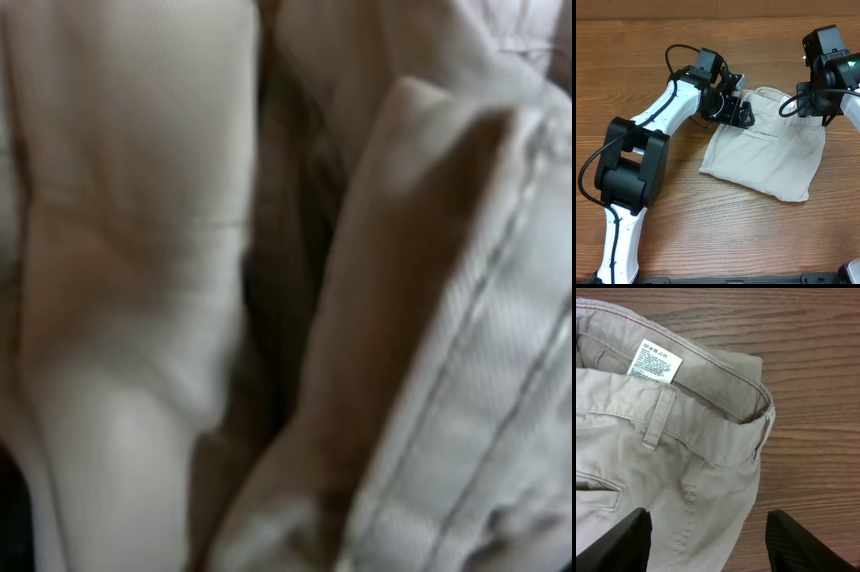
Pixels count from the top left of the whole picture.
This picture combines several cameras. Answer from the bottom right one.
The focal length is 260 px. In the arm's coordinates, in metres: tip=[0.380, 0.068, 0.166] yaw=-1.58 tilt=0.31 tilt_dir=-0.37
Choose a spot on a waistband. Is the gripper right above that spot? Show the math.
Waistband: at (693, 423)
Where the gripper would land: (691, 445)
Offset right in the picture ≈ 0.003 m
Offset up in the picture ≈ 0.020 m
Picture right, in the arm's axes = (cos(yaw), sin(yaw)) = (cos(-1.58), sin(-1.58)) = (-0.009, -1.000)
Picture up, in the arm's axes = (-sin(yaw), cos(yaw)) = (1.000, -0.009)
Move = offset right · picture right + offset up · picture up = 0.003 · (-0.009, -1.000) + 0.020 · (1.000, -0.009) = (0.020, -0.003) m
Goal = tip + move = (0.380, 0.068) + (0.020, -0.003) = (0.400, 0.065) m
Length of the move = √(0.020² + (-0.003)²) = 0.02022 m
Lined up (within 0.02 m)? 0.02022 ≥ 0.02, so no
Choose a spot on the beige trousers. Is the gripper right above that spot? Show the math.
Beige trousers: at (615, 469)
Where the gripper would land: (691, 445)
Offset right in the picture ≈ -0.066 m
Offset up in the picture ≈ -0.020 m
Picture right, in the arm's axes = (cos(yaw), sin(yaw)) = (cos(-1.58), sin(-1.58)) = (-0.009, -1.000)
Picture up, in the arm's axes = (-sin(yaw), cos(yaw)) = (1.000, -0.009)
Move = offset right · picture right + offset up · picture up = -0.066 · (-0.009, -1.000) + (-0.020) · (1.000, -0.009) = (-0.019, 0.066) m
Goal = tip + move = (0.380, 0.068) + (-0.019, 0.066) = (0.361, 0.134) m
Length of the move = √((-0.019)² + 0.066²) = 0.069 m
Lined up (within 0.02 m)? 0.069 ≥ 0.02, so no
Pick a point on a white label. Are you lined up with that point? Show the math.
White label: at (655, 363)
Where the gripper would land: (691, 445)
Offset right in the picture ≈ -0.032 m
Offset up in the picture ≈ 0.074 m
Picture right, in the arm's axes = (cos(yaw), sin(yaw)) = (cos(-1.58), sin(-1.58)) = (-0.009, -1.000)
Picture up, in the arm's axes = (-sin(yaw), cos(yaw)) = (1.000, -0.009)
Move = offset right · picture right + offset up · picture up = -0.032 · (-0.009, -1.000) + 0.074 · (1.000, -0.009) = (0.074, 0.031) m
Goal = tip + move = (0.380, 0.068) + (0.074, 0.031) = (0.454, 0.099) m
Length of the move = √(0.074² + 0.031²) = 0.080 m
Lined up (within 0.02 m)? 0.080 ≥ 0.02, so no
